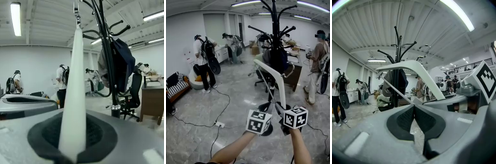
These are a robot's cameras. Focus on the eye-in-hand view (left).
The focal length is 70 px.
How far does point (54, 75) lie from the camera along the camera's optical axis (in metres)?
3.14

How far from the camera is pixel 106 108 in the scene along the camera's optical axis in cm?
227.6

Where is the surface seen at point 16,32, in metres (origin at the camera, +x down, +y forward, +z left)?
(-1.288, 1.189, 1.729)

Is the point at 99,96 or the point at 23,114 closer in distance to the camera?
the point at 23,114

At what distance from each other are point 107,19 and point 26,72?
12.024ft

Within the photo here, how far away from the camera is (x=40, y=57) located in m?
2.78

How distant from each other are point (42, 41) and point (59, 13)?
5.461 feet

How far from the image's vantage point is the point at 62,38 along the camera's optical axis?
2.87m

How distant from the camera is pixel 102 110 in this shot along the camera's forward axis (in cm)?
217.1

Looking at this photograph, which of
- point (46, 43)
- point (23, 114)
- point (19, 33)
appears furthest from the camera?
point (46, 43)

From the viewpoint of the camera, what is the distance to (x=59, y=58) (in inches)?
130.39

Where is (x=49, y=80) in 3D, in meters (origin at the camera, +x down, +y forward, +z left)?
(-0.022, 2.999, 1.456)

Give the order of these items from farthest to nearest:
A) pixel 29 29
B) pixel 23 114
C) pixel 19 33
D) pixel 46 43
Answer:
pixel 46 43
pixel 29 29
pixel 19 33
pixel 23 114

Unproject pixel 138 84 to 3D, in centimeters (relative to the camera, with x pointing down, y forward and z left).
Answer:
(7.1, 125.8, -111.3)

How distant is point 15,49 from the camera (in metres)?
2.06

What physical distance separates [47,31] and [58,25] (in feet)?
1.67

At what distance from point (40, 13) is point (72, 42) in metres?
1.94

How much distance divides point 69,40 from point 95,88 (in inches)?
110.43

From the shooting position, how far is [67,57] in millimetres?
3587

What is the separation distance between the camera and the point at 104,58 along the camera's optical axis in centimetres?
40.2

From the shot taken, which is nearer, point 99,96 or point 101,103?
point 101,103

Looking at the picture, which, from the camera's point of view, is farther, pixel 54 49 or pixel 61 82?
pixel 54 49

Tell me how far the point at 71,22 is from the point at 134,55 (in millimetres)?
4588
